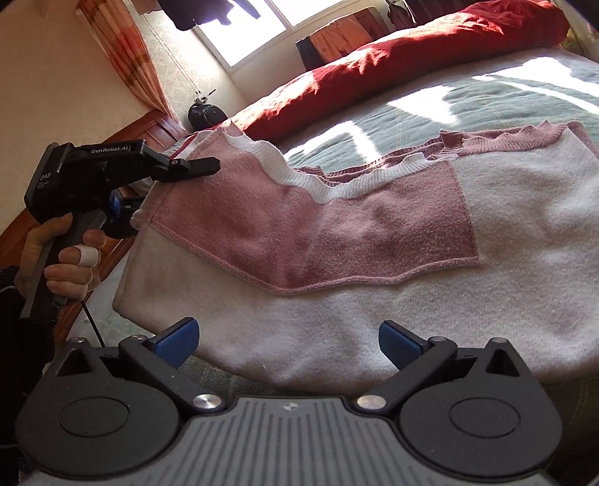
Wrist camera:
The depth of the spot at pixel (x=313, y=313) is twenty-one centimetres.
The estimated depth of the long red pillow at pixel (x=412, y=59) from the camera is fifty-six centimetres.
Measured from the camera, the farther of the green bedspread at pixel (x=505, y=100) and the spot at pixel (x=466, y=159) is the green bedspread at pixel (x=505, y=100).
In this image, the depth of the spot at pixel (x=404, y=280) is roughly eighteen centimetres.
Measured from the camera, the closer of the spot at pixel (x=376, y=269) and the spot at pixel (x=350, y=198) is the spot at pixel (x=376, y=269).
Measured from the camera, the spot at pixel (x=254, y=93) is two hundred forty-two centimetres away.
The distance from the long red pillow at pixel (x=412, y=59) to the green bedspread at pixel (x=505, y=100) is forty-one centimetres.
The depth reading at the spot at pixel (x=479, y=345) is twelve centimetres.
